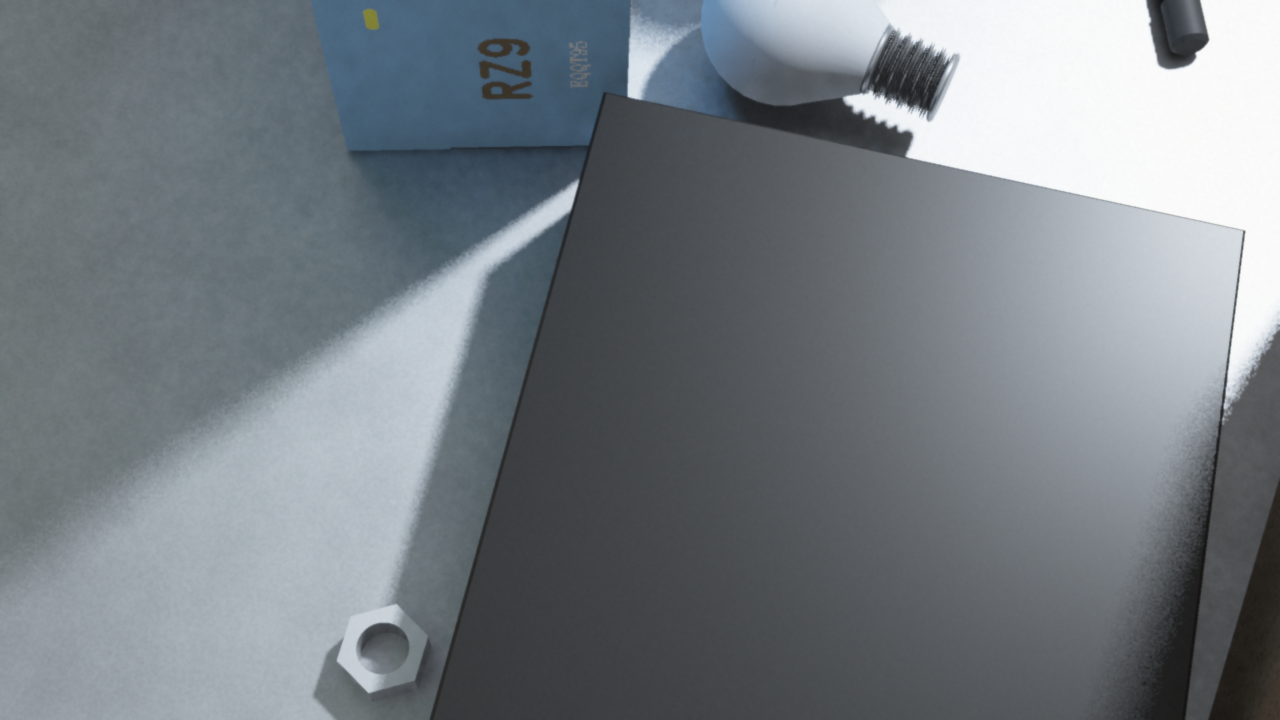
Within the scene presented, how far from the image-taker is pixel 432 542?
0.397 metres

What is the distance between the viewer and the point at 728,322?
37.0 cm

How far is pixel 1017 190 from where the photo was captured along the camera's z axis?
383 millimetres

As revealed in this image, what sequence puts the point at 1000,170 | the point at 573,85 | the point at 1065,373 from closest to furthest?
1. the point at 1065,373
2. the point at 573,85
3. the point at 1000,170

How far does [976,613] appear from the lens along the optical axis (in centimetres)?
34.9

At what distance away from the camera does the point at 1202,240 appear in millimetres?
379

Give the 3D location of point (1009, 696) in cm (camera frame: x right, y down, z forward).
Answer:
(6.6, 6.0, 34.4)

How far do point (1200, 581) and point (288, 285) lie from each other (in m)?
0.200

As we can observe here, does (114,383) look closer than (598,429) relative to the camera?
No

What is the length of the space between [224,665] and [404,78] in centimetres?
12.6

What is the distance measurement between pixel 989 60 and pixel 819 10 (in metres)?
0.057

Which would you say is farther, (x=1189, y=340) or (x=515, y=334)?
(x=515, y=334)

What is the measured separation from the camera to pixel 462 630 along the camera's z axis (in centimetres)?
34.6

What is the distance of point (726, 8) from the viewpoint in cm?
41.2

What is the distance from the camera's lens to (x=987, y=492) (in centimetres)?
35.8

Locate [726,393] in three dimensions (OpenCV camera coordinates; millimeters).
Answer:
(16, 6, 365)

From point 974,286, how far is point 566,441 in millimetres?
86

